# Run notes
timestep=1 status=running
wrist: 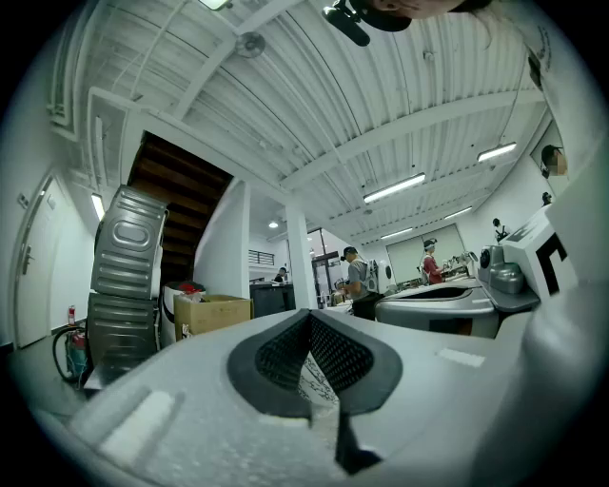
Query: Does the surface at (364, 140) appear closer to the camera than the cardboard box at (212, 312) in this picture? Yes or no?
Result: no
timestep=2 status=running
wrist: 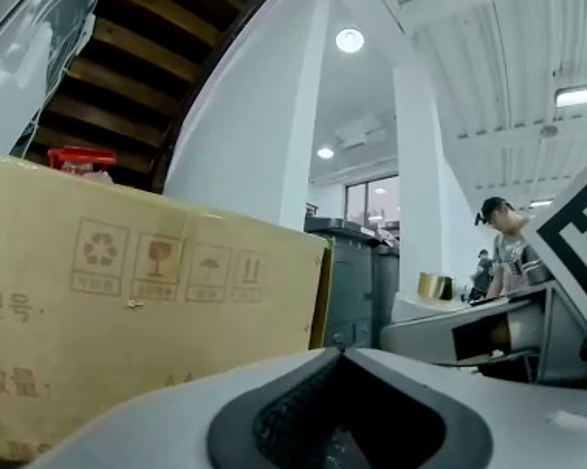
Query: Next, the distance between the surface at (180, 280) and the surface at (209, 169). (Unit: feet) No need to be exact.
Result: 3 feet
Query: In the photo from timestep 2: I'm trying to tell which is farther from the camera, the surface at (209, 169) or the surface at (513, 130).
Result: the surface at (513, 130)
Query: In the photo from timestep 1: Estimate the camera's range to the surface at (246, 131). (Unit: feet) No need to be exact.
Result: 4 feet
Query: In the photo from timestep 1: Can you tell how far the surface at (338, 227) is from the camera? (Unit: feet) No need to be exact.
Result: 13 feet
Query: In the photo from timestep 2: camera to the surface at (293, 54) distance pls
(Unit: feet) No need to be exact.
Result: 3 feet
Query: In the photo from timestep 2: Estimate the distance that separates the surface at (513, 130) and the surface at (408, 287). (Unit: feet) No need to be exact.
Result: 8 feet
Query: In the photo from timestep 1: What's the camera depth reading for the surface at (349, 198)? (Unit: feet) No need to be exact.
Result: 10 feet
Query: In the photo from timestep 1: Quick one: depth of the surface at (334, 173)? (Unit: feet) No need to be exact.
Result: 7 feet
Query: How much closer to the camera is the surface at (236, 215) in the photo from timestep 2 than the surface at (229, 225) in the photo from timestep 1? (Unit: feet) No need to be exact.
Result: 5 feet
